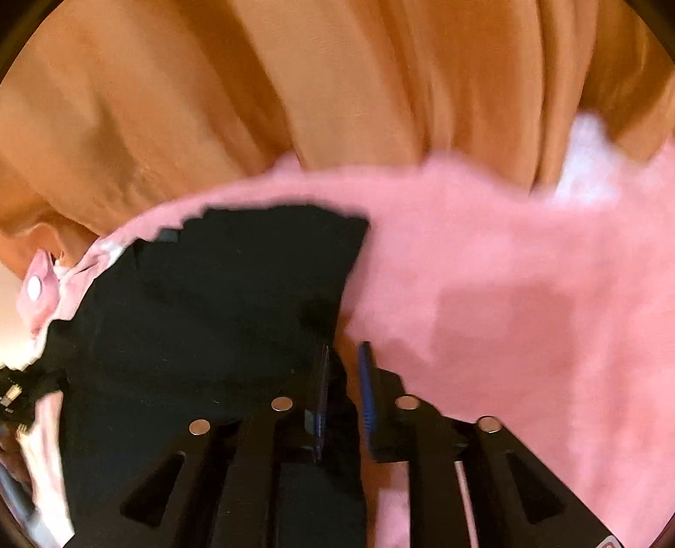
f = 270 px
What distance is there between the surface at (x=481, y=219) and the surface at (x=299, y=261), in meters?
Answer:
I'd say 0.130 meters.
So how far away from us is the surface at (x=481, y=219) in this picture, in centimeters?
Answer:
The camera is 16.6 centimeters from the surface at (x=481, y=219).
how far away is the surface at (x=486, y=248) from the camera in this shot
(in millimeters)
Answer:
I'd say 152 millimeters.
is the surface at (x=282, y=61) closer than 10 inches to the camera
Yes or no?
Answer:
yes
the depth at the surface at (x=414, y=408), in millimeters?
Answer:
The camera is 72 millimeters from the surface at (x=414, y=408).
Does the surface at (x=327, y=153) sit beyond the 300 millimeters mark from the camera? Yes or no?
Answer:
no
